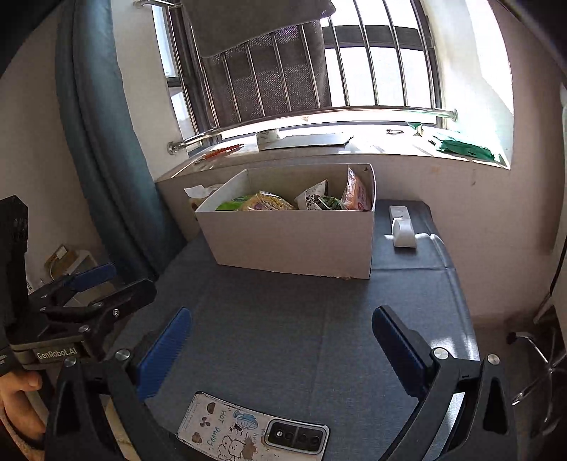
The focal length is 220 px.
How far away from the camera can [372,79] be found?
2.065 ft

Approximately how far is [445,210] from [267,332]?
548 millimetres

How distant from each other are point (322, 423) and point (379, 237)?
336 millimetres

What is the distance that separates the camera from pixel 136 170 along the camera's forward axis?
586 millimetres

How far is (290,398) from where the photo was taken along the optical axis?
0.657 ft

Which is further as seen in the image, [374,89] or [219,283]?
[374,89]

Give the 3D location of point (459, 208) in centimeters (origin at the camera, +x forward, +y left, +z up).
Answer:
(44.2, -49.4, 10.2)

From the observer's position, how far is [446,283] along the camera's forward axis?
26.6 cm

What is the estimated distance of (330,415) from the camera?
0.174m

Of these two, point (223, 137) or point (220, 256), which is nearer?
point (220, 256)

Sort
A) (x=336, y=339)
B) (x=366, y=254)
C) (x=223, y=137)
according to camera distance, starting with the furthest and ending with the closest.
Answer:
(x=223, y=137)
(x=366, y=254)
(x=336, y=339)

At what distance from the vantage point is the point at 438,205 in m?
0.464

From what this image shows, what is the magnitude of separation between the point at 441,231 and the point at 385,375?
49.9cm

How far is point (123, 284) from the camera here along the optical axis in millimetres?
901

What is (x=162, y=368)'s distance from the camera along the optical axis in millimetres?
72

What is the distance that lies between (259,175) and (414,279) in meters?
0.393

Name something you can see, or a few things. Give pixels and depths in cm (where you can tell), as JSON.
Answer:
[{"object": "orange cake pack", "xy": [358, 193], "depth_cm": 34.5}, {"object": "white pouch", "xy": [314, 199], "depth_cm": 35.6}, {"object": "white cardboard box", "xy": [294, 238], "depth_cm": 31.2}, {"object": "cartoon case", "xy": [252, 436]}, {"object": "yellow pack", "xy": [269, 202], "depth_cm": 37.9}]

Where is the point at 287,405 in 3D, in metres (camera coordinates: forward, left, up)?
(0.194, -0.009, -0.177)
